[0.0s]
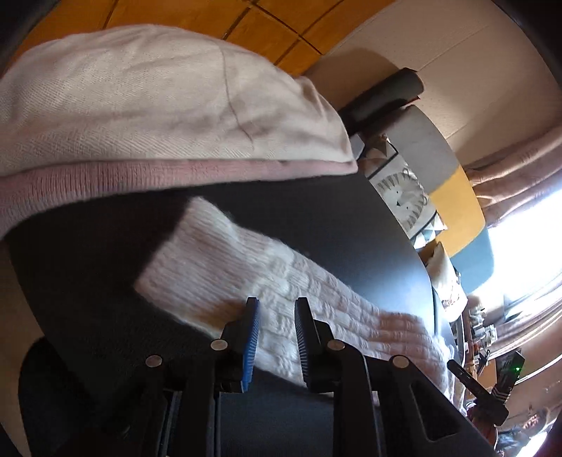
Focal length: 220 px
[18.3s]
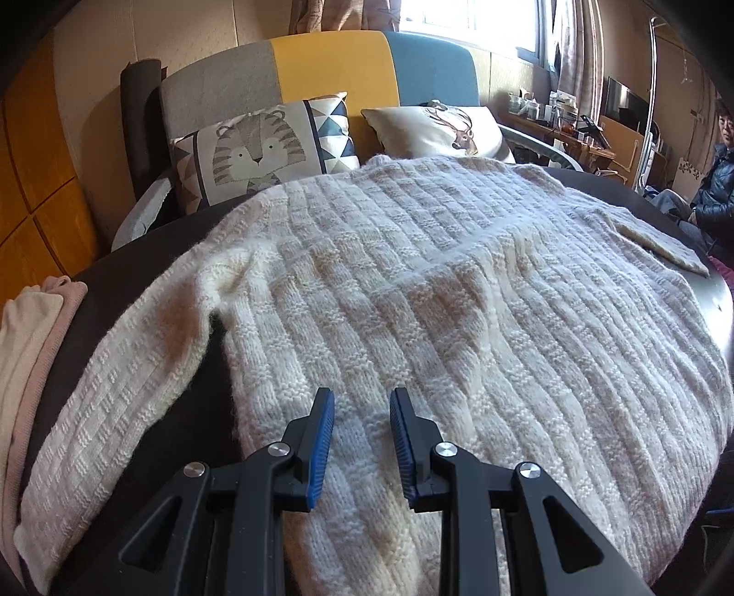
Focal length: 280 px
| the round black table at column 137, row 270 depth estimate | 258 mm |
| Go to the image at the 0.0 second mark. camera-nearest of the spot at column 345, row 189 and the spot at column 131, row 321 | the spot at column 131, row 321 |
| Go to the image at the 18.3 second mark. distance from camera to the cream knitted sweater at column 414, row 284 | 171 mm |
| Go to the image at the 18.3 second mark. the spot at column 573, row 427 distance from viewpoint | 111 mm |
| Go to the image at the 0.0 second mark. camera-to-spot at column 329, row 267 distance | 212 mm |
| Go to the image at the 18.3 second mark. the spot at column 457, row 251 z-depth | 192 mm |
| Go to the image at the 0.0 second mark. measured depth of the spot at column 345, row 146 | 309 mm |
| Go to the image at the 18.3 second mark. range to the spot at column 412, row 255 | 195 mm |
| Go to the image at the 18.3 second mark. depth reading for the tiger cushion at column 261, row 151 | 614 mm |
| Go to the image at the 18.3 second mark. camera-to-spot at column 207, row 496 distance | 59 mm |
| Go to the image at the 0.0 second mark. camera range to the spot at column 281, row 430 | 112 mm |
